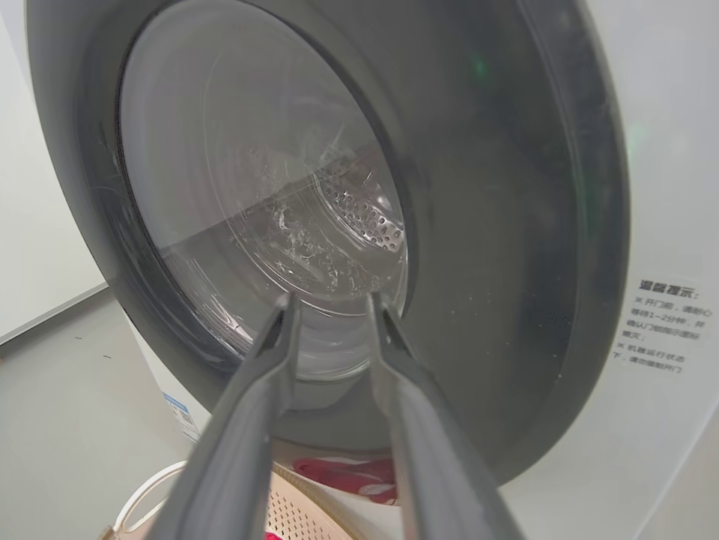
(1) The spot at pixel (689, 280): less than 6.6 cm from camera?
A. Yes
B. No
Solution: B
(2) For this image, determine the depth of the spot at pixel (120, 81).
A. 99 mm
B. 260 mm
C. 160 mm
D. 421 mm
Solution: B
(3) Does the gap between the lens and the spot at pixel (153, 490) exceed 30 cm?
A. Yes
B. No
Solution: A
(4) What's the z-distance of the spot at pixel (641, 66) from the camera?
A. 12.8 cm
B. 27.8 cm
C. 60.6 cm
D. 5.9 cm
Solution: A
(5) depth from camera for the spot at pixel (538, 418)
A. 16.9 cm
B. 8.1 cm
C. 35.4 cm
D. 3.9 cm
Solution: A
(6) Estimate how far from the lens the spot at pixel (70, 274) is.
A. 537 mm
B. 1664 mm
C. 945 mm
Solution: C
